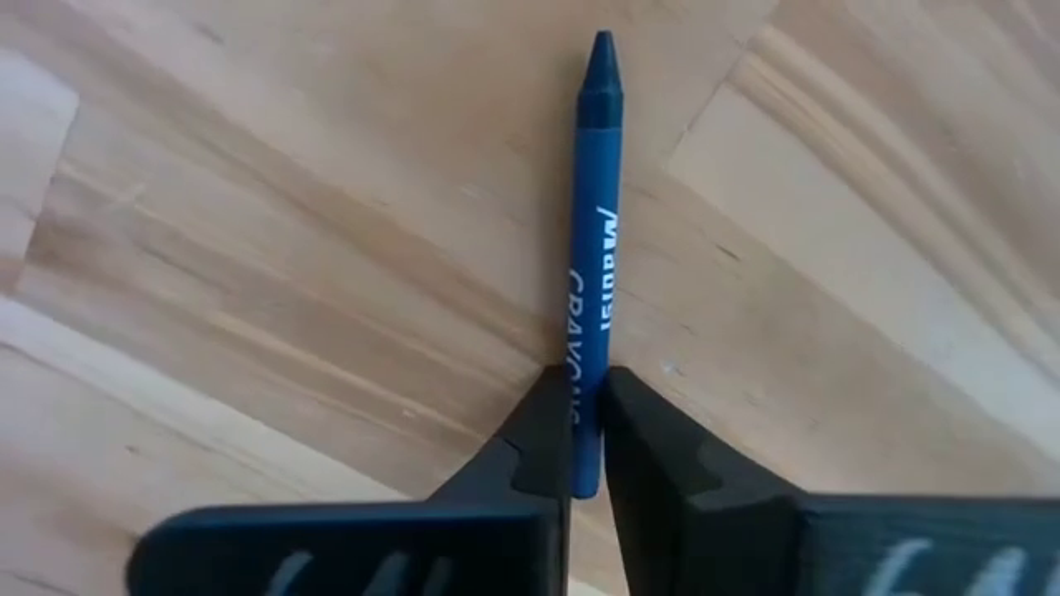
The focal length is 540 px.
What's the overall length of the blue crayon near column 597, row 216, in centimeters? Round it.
9 centimeters
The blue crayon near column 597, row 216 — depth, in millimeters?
86 millimeters
